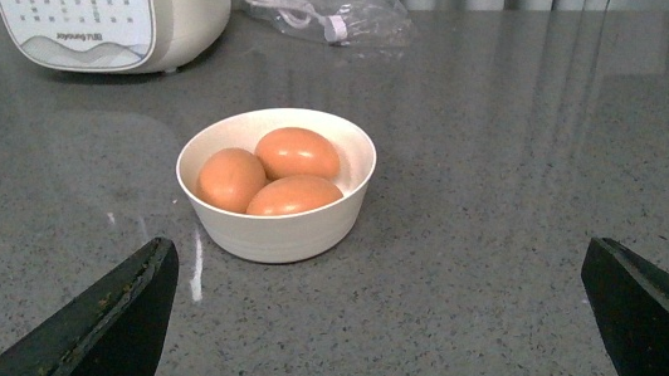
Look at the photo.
[INFO] the bowl seen at 277,232 forward offset from the fingertips along the gripper's pointing direction (m): 0.12
[INFO] left or right from the fingertips to the bowl seen at 277,232: left
